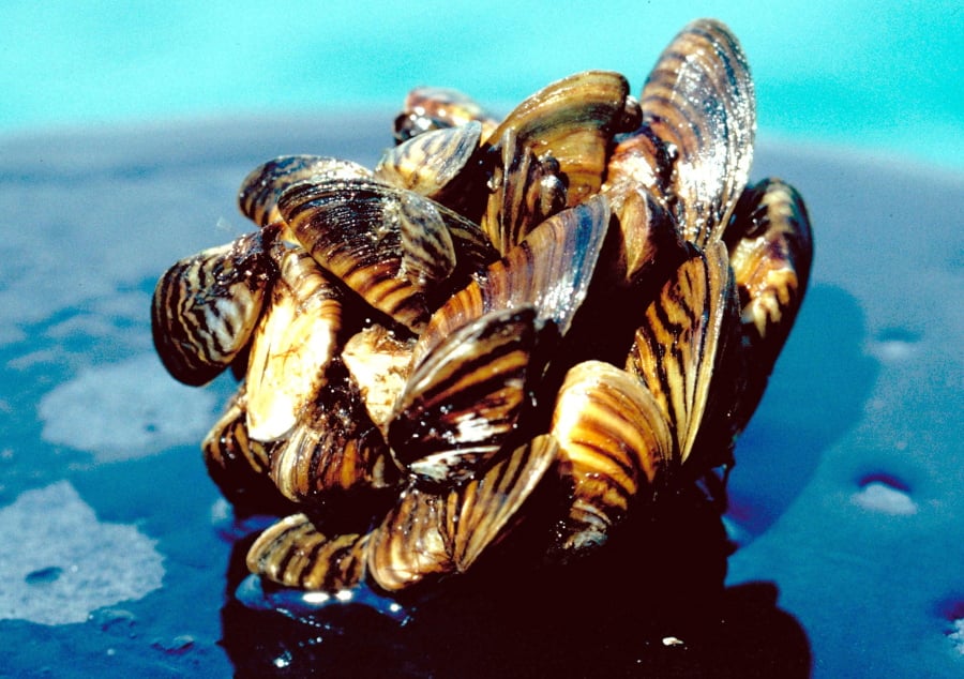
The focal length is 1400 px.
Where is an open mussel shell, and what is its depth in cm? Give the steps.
Location: (767, 275)
Endpoints: (741, 427), (776, 179)
Apparent span = √((776 − 741)² + (427 − 179)²) = 250 px
Actual span ≈ 2.5 cm
Depth = focal length × actual span / apparent span = 1400 × 2.5 / 250 = 14.0 cm
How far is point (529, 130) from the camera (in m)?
0.14
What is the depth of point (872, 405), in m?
0.16
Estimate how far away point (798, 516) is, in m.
0.14
